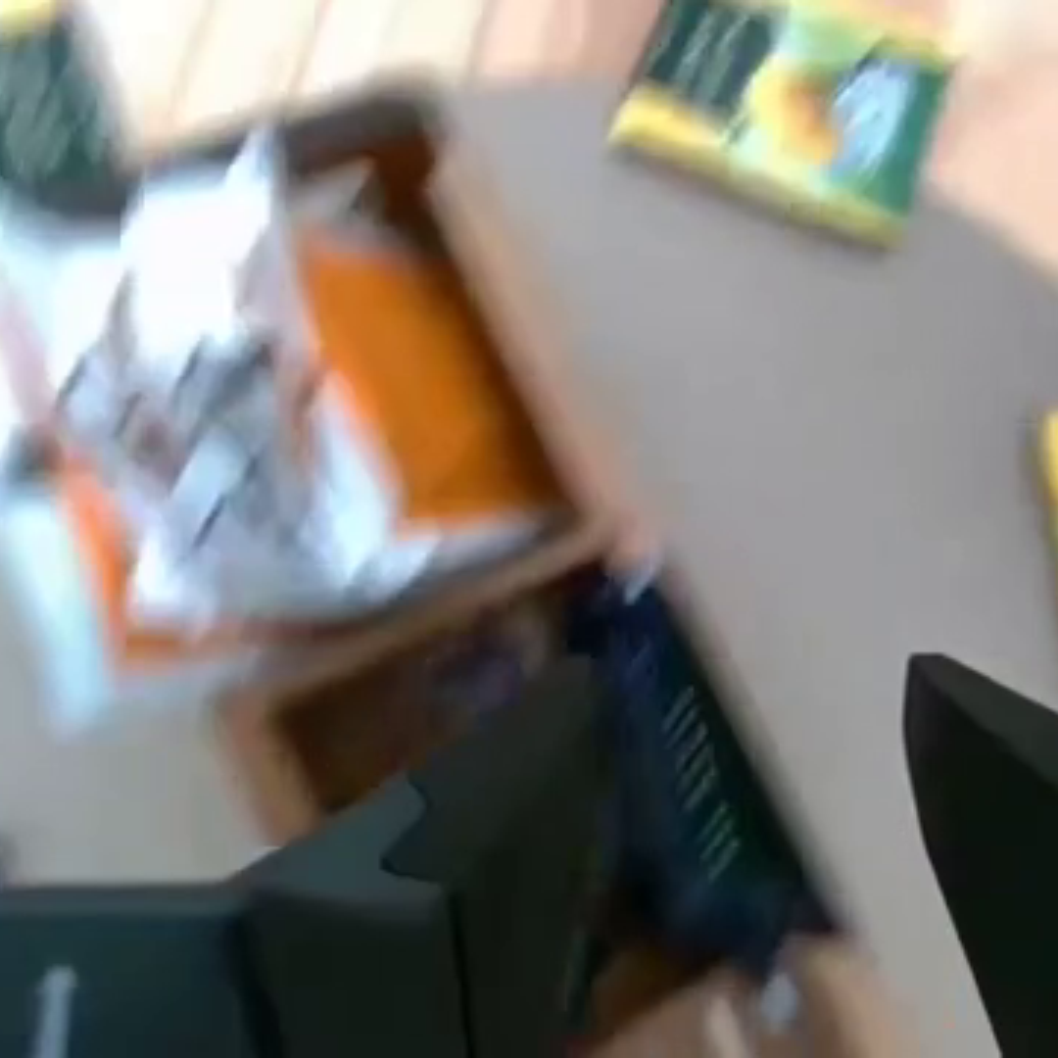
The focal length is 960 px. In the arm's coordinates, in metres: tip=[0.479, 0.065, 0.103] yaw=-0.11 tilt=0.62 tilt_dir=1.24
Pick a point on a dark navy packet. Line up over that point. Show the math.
Dark navy packet: pixel (686, 771)
Spot straight below the gripper: (710, 719)
Error right in the image ~ -0.003 m
Error up in the image ~ -0.007 m
Image right, in the arm's axes = (cos(yaw), sin(yaw)) = (cos(-0.11), sin(-0.11)) = (0.994, -0.110)
Image up, in the arm's axes = (-sin(yaw), cos(yaw)) = (0.110, 0.994)
Move = error right * image right + error up * image up = -0.003 * (0.994, -0.110) + (-0.007) * (0.110, 0.994) = (-0.004, -0.007) m
Target = tip + move = (0.479, 0.065) + (-0.004, -0.007) = (0.475, 0.058) m
Distance to move = sqrt((-0.004)**2 + (-0.007)**2) = 0.008 m
Lined up already (within 0.02 m)? 0.008 < 0.02, so yes
